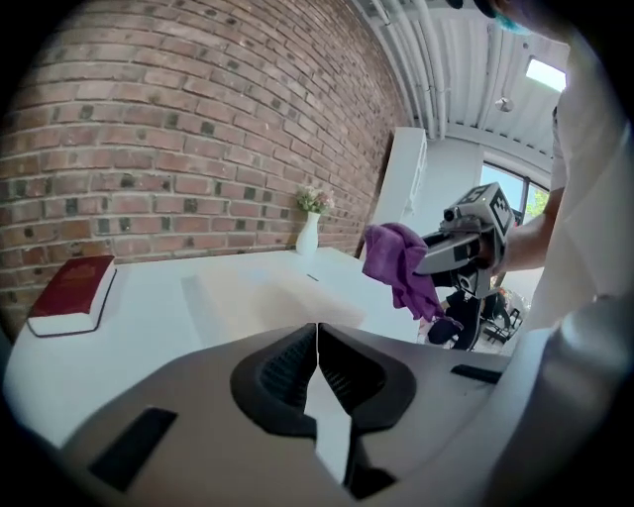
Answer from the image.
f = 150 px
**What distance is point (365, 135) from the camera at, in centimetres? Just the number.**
89.7

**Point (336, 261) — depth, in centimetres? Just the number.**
76.8

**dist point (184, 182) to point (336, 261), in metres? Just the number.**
0.700

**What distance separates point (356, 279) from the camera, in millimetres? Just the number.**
621

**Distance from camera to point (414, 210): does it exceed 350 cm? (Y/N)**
N

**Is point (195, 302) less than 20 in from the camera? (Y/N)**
Y

